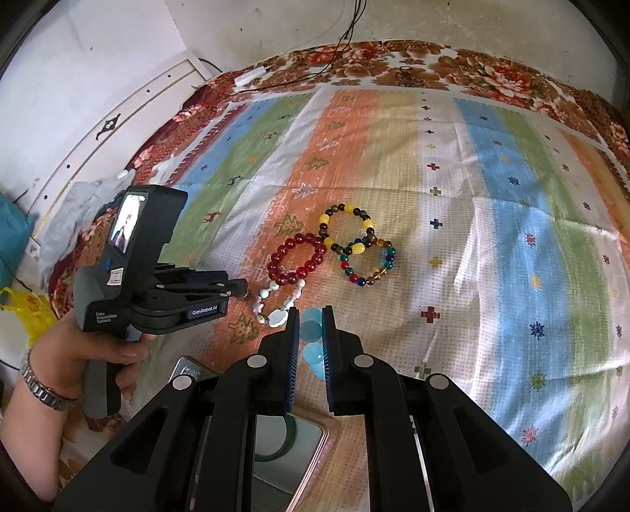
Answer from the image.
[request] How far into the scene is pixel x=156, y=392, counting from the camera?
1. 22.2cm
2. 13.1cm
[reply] 1.
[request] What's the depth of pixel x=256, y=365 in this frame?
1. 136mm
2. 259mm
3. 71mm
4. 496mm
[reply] 3.
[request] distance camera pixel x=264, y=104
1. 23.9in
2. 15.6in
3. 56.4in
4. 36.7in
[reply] 1.
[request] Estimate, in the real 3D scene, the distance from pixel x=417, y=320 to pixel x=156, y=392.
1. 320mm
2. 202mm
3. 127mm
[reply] 1.
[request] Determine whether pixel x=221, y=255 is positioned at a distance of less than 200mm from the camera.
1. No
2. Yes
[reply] 1.
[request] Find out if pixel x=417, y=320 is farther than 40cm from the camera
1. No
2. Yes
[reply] 1.
